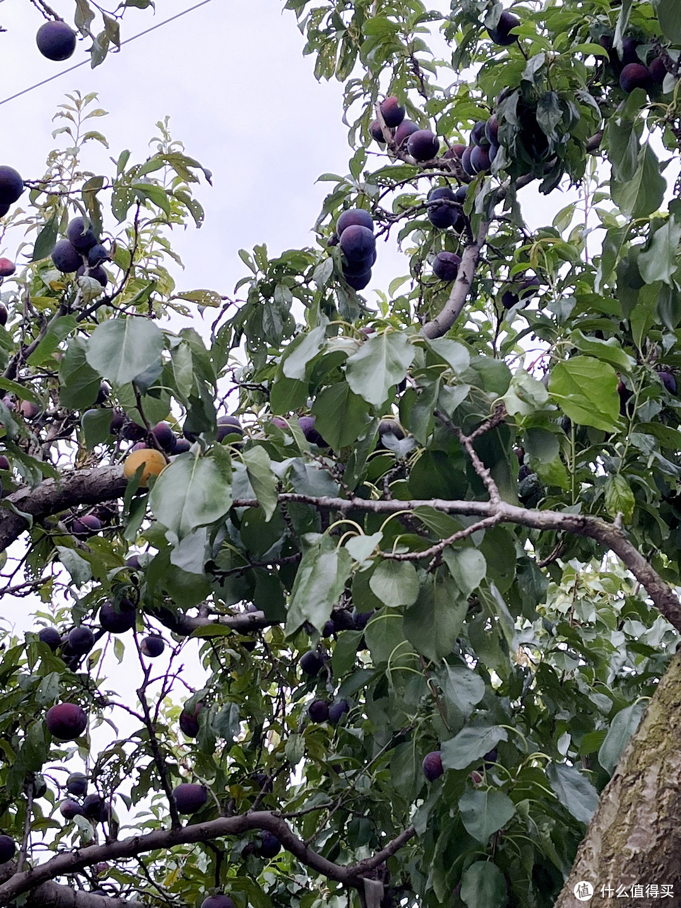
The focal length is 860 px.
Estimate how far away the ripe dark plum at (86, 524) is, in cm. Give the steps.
Edge pixels: (71, 525), (102, 525)
True size ≈ 8.0 cm
Size in the image = 102 - 71 = 31 px
Distance from the camera = focal length · true size / size in the image = 860 · 8.0 / 31 = 221.9 cm
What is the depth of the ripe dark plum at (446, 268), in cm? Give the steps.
Edge pixels: (447, 251), (447, 282)
True size ≈ 7.8 cm
Size in the image = 282 - 251 = 31 px
Distance from the camera = focal length · true size / size in the image = 860 · 7.8 / 31 = 216.4 cm
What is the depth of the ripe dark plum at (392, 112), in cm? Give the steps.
Edge pixels: (392, 97), (392, 128)
True size ≈ 8.6 cm
Size in the image = 128 - 97 = 31 px
Distance from the camera = focal length · true size / size in the image = 860 · 8.6 / 31 = 238.6 cm
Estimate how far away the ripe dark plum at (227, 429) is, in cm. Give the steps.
Edge pixels: (216, 431), (243, 431)
True size ≈ 5.2 cm
Size in the image = 243 - 216 = 27 px
Distance from the camera = focal length · true size / size in the image = 860 · 5.2 / 27 = 165.6 cm
